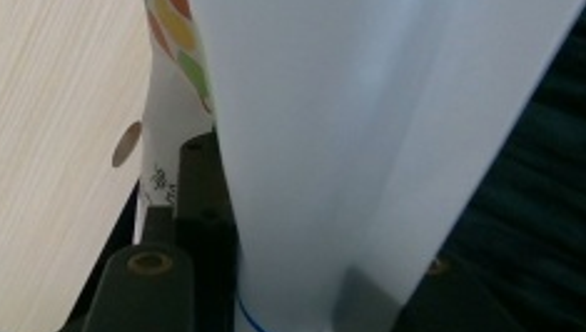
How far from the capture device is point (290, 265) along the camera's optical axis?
76 mm

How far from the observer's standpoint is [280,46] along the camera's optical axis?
0.061 m

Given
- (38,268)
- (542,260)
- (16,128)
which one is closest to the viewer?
(16,128)

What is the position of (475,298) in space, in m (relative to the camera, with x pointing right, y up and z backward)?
(0.022, -0.016, -0.073)

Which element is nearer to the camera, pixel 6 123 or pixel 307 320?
pixel 307 320

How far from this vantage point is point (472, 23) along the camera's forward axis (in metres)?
0.054

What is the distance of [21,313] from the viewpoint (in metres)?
0.445

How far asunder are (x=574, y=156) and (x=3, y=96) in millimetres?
1996

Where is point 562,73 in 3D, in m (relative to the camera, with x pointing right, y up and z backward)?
(0.881, 0.310, -1.941)

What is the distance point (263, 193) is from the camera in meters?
0.072

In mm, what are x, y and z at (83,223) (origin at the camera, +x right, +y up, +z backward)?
(-194, -54, -482)

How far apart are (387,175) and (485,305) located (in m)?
0.021

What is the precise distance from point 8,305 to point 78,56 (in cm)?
22.2

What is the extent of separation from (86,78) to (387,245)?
0.326m

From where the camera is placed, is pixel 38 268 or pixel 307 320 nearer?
pixel 307 320

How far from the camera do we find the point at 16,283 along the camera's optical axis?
40.3cm

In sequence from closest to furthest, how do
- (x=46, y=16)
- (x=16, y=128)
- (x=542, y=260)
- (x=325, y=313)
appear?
(x=325, y=313)
(x=46, y=16)
(x=16, y=128)
(x=542, y=260)

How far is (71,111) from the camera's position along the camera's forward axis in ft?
1.152

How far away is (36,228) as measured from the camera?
39.1 centimetres

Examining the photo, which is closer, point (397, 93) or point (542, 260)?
point (397, 93)

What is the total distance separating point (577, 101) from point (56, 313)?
185.8 centimetres

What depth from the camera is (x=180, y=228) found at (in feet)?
0.276

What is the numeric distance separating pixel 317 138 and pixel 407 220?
0.014 meters
